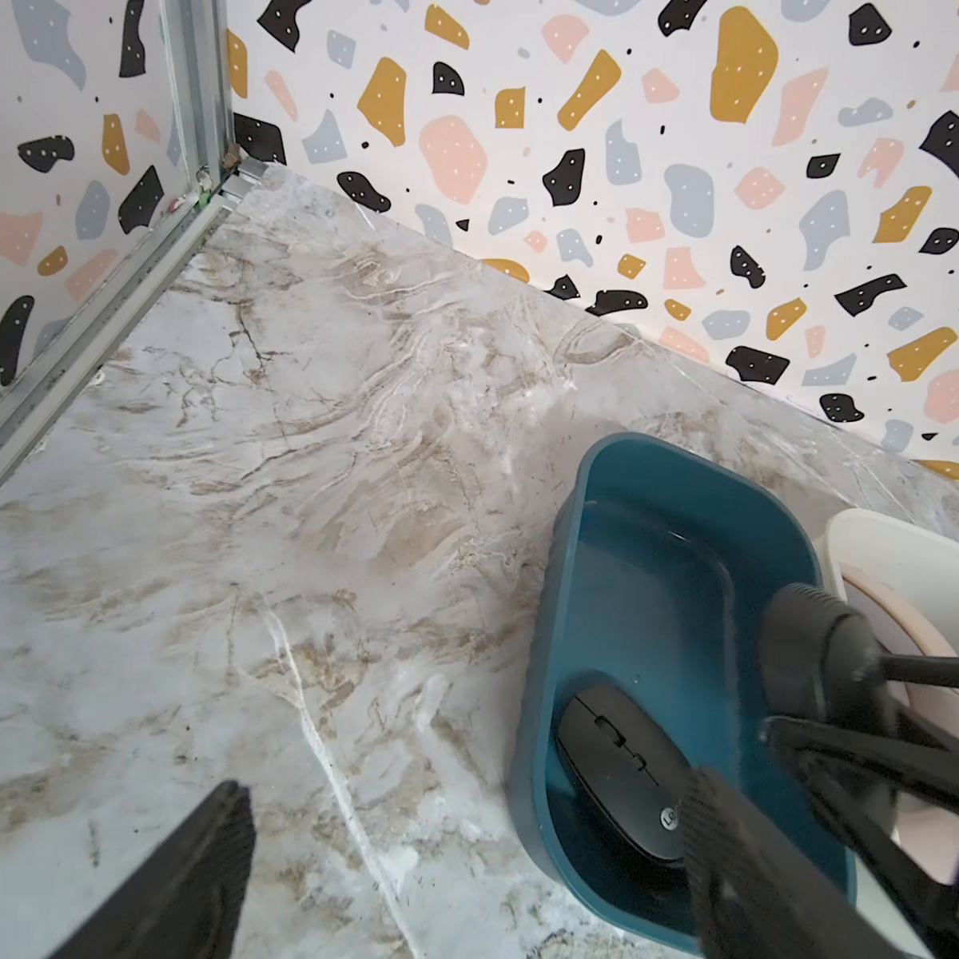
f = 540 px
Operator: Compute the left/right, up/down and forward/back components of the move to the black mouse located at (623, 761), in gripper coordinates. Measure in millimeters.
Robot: You'd move 86 millimeters right, 151 millimeters down and 129 millimeters forward.
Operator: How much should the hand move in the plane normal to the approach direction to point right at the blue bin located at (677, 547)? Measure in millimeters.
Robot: The alignment correction needed for the blue bin located at (677, 547) in the tool frame is 157 millimeters right and 113 millimeters down.
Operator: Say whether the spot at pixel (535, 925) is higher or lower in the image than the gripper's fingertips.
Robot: In the image, the spot at pixel (535, 925) appears lower than the gripper's fingertips.
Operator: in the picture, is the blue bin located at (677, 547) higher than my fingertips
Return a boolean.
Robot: True.
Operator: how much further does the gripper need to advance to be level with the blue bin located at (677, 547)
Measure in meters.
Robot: Something like 0.264 meters.
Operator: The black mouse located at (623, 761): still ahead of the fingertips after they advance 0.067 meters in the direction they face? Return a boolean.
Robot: True
